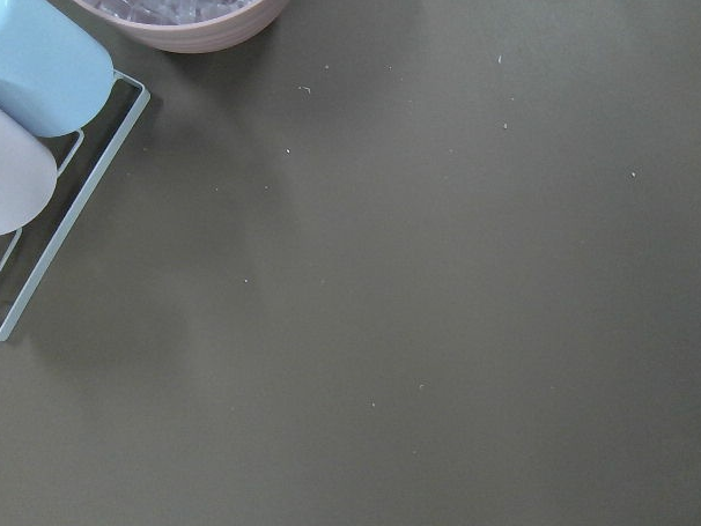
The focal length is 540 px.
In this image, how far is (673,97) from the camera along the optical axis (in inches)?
17.67

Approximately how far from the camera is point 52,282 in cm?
41.6

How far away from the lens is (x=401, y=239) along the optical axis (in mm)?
429

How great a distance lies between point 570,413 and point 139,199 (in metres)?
0.376

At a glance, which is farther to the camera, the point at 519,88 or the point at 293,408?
the point at 519,88

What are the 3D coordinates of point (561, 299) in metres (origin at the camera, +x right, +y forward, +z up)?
(0.168, 0.427, -0.029)

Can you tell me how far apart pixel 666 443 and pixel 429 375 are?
192 mm

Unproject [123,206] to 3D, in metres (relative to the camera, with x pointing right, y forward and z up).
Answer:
(-0.179, 0.425, 0.045)

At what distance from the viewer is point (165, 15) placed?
37.7 cm

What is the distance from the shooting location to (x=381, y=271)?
0.425 meters

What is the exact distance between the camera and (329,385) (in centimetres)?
41.3

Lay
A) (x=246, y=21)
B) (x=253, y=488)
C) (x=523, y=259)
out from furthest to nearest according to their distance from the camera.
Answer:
1. (x=523, y=259)
2. (x=253, y=488)
3. (x=246, y=21)

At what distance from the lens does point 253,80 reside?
1.447 ft

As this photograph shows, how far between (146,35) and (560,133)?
12.70 inches

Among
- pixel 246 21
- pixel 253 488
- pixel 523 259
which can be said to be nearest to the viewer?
pixel 246 21

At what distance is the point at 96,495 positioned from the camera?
396 millimetres

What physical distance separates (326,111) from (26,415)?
327 mm

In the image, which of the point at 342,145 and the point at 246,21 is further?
the point at 342,145

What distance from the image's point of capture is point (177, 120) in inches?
17.13

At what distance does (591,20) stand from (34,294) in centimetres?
50.6

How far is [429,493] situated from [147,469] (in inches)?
8.29

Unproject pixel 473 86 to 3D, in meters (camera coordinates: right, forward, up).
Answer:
(0.102, 0.445, 0.147)

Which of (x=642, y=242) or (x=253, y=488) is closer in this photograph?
(x=253, y=488)
